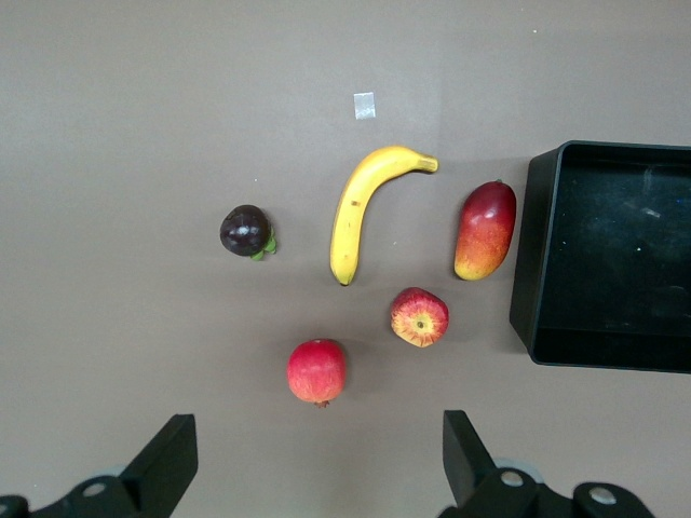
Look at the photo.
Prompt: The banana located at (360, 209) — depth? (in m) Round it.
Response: The banana located at (360, 209) is at a depth of 0.50 meters.

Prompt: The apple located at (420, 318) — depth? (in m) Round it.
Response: The apple located at (420, 318) is at a depth of 0.49 meters.

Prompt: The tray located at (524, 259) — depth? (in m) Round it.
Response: The tray located at (524, 259) is at a depth of 0.50 meters.

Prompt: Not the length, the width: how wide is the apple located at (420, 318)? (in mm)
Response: The apple located at (420, 318) measures 70 millimeters across.

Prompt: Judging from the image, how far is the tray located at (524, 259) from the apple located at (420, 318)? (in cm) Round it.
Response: Straight-line distance, the tray located at (524, 259) to the apple located at (420, 318): 15 centimeters.

